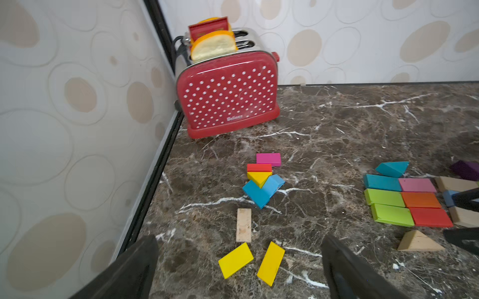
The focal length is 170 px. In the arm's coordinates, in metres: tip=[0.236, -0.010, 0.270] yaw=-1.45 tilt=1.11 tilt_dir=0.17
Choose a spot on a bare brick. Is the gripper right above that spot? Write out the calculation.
Bare brick: at (243, 225)
Spot straight below the gripper: (250, 270)
Offset right in the image ≈ -0.011 m
Offset up in the image ≈ 0.071 m
Image right, in the arm's axes = (cos(yaw), sin(yaw)) = (cos(-1.45), sin(-1.45)) = (0.121, -0.993)
Image up, in the arm's axes = (-sin(yaw), cos(yaw)) = (0.993, 0.121)
Move = offset right × image right + offset up × image up = -0.011 × (0.121, -0.993) + 0.071 × (0.993, 0.121) = (0.069, 0.020) m
Goal = tip + move = (0.236, -0.010) + (0.069, 0.020) = (0.305, 0.010) m
Distance to move = √(0.069² + 0.020²) = 0.072 m
Lined up (within 0.02 m)? 0.072 ≥ 0.02, so no
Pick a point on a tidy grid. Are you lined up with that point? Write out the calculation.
Tidy grid: at (404, 201)
Spot straight below the gripper: (250, 270)
Offset right in the image ≈ 0.312 m
Offset up in the image ≈ 0.103 m
Image right, in the arm's axes = (cos(yaw), sin(yaw)) = (cos(-1.45), sin(-1.45)) = (0.121, -0.993)
Image up, in the arm's axes = (-sin(yaw), cos(yaw)) = (0.993, 0.121)
Move = offset right × image right + offset up × image up = 0.312 × (0.121, -0.993) + 0.103 × (0.993, 0.121) = (0.140, -0.297) m
Goal = tip + move = (0.236, -0.010) + (0.140, -0.297) = (0.376, -0.307) m
Distance to move = √(0.140² + (-0.297)²) = 0.328 m
Lined up (within 0.02 m)? 0.328 ≥ 0.02, so no
